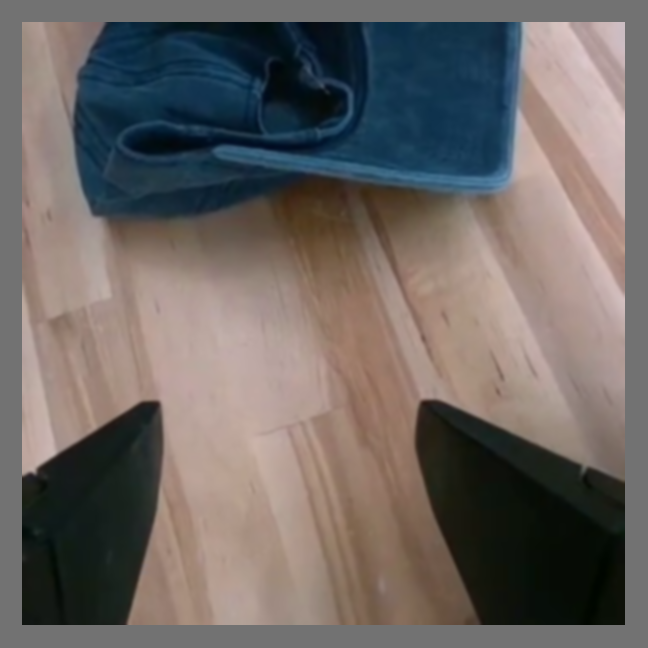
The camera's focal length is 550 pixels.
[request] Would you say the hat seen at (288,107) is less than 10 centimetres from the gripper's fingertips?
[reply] no
